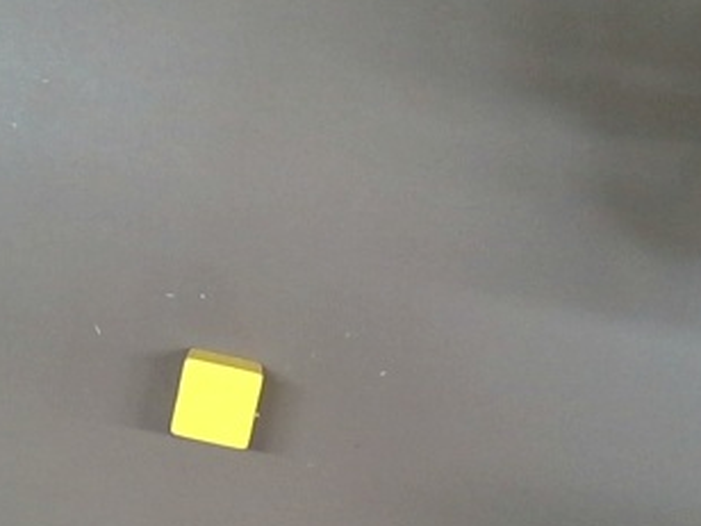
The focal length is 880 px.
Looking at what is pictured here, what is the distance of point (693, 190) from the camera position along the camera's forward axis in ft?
1.998

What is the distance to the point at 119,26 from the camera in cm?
56.7

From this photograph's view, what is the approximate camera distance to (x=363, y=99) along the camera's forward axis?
1.919 ft

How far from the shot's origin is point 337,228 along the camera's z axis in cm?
58.7

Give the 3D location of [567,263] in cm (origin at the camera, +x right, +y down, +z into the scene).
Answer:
(14.1, 0.2, 60.3)

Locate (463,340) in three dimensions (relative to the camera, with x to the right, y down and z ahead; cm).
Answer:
(7.3, 5.3, 59.9)

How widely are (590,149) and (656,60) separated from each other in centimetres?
6.8

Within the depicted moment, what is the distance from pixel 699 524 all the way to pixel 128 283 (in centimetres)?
42.4

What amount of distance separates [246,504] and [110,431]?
4.18 inches

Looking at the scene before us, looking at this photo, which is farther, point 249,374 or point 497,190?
point 497,190

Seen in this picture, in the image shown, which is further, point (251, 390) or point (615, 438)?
point (615, 438)

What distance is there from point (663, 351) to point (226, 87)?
33.7 cm

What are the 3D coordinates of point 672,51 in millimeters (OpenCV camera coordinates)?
(201, -132, 603)

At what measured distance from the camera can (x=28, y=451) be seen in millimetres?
572

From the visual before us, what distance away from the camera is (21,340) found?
569 millimetres

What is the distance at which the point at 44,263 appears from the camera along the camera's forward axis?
568 millimetres

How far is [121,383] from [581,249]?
1.040 feet

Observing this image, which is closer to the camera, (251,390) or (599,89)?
(251,390)

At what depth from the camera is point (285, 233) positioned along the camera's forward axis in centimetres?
58.4

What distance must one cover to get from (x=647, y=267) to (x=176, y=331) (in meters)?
0.313

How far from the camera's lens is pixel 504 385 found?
0.603 m
